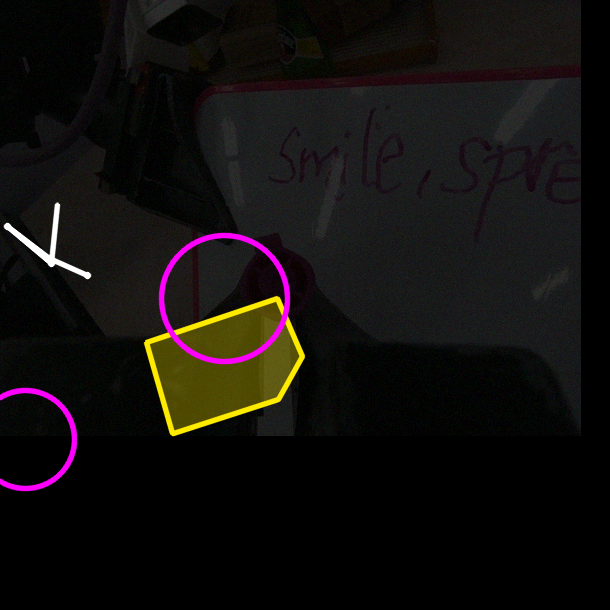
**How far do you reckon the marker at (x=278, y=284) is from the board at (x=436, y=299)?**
15.3 cm.

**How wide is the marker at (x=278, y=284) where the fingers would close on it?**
1.7 cm.

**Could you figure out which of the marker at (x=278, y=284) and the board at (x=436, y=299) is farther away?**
The board.

